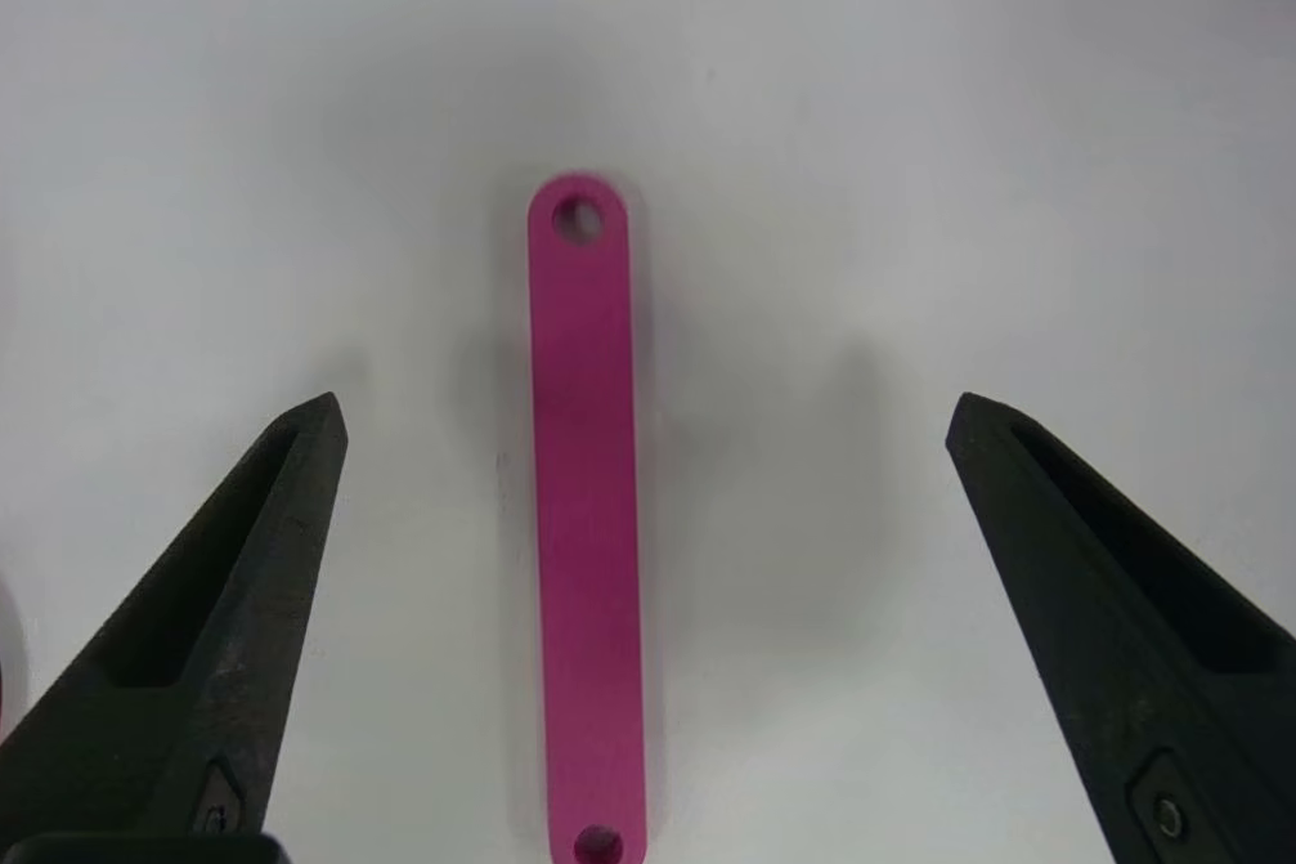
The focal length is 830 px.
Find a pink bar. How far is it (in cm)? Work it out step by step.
Position in the image: (583, 529)
Opposite edges: (537, 533), (638, 530)
Size in the image = sqrt((638 - 537)^2 + (533 - 530)^2) = 101 px
Real size: about 1.8 cm
Distance from the camera = focal length * real size / size in the image = 830 * 1.8 / 101 = 14.8 cm
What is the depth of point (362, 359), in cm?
15.2
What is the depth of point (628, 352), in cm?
14.8
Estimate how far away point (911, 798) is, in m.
0.162
